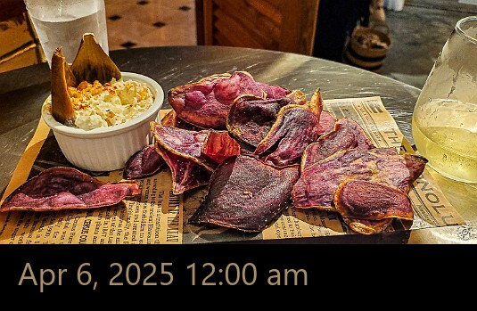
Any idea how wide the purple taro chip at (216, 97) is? Best guess: 4.5 cm.
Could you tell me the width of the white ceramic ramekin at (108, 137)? Probably around 8.4 cm.
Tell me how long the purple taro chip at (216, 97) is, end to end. It's about 9.6 cm long.
